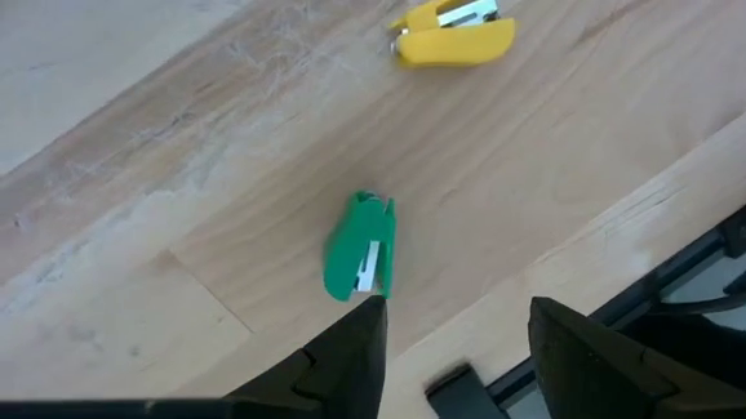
[request] The gripper needs to line up with the small green staple remover seen at <359, 245>; what side-to-side move does that take? Roughly is fine.
[reply] left: 3 centimetres
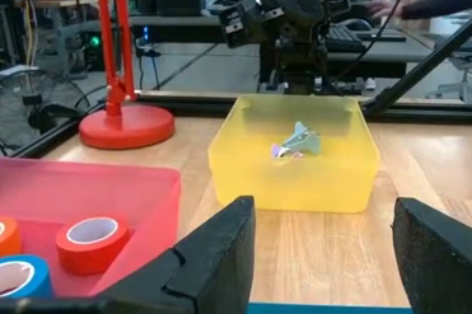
[request] The gripper needs to line up with the blue tape roll seen at <0, 279>; what side-to-side move does that take? Roughly is fine.
[reply] left: 23 centimetres
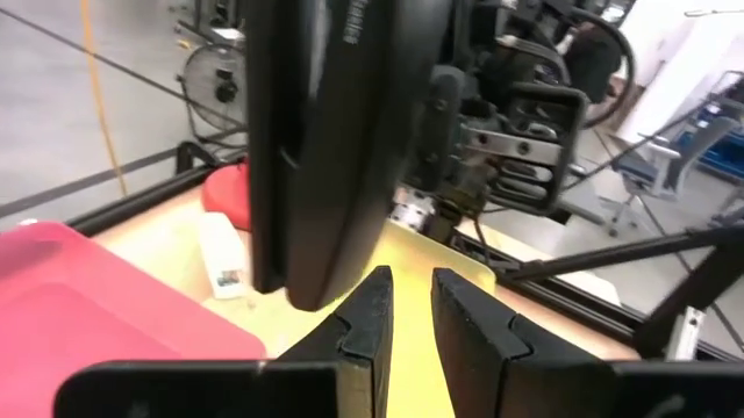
[request] The gripper needs to line up with the stapler seen at <337, 138>; what side-to-side move does that take? Roughly is fine.
[reply] left: 2 centimetres
